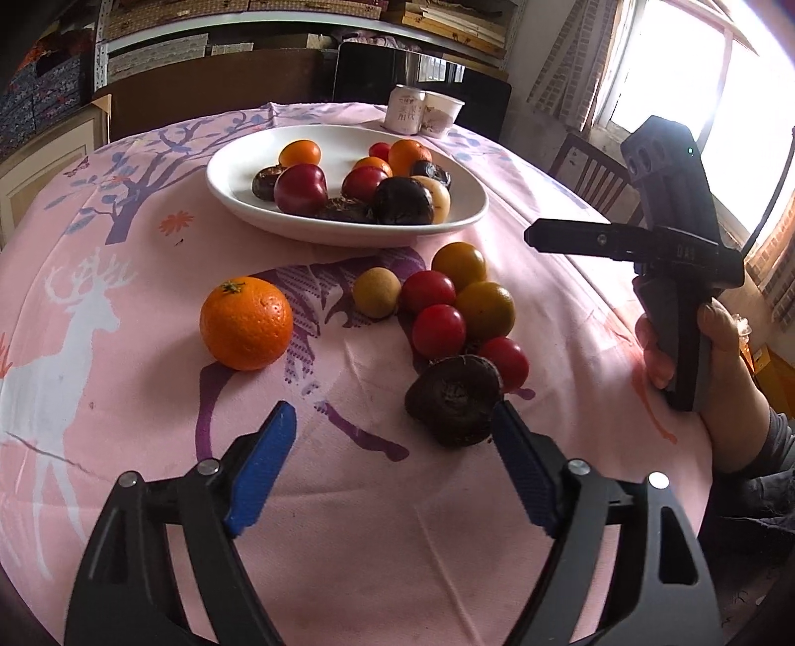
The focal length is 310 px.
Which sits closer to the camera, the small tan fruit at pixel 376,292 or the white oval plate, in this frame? small tan fruit
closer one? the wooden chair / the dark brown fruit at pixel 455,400 dark brown fruit
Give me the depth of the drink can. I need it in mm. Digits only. 426
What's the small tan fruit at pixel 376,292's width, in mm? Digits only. 27
